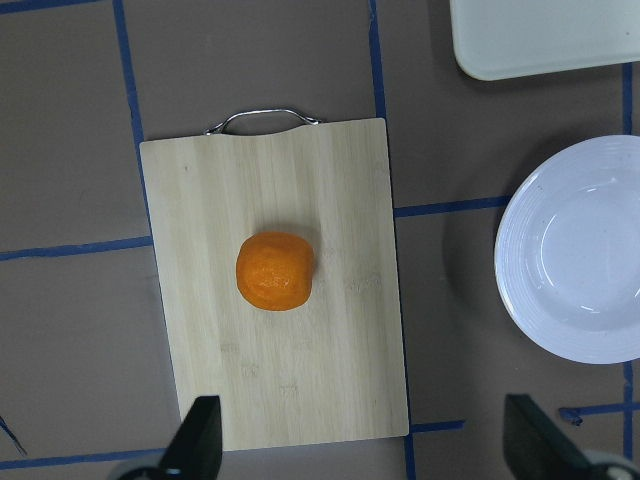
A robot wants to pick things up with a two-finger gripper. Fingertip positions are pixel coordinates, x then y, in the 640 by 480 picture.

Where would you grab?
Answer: [[227, 269], [323, 271]]

